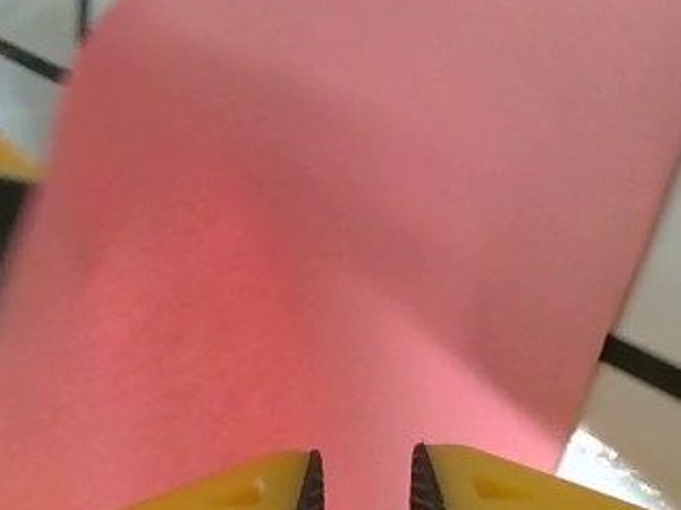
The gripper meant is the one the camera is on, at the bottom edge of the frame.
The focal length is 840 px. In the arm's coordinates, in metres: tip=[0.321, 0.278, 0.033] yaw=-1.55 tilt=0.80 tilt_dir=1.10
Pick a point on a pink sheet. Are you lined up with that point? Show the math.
Pink sheet: pixel (378, 121)
Spot straight below the gripper: (482, 428)
Offset right in the image ≈ -0.015 m
Offset up in the image ≈ 0.040 m
Image right, in the arm's axes = (cos(yaw), sin(yaw)) = (cos(-1.55), sin(-1.55)) = (0.021, -1.000)
Image up, in the arm's axes = (-sin(yaw), cos(yaw)) = (1.000, 0.021)
Move = offset right · image right + offset up · image up = -0.015 · (0.021, -1.000) + 0.040 · (1.000, 0.021) = (0.040, 0.016) m
Target = tip + move = (0.321, 0.278) + (0.040, 0.016) = (0.361, 0.294) m
Length of the move = √(0.040² + 0.016²) = 0.043 m
Lined up (within 0.02 m)? 0.043 ≥ 0.02, so no
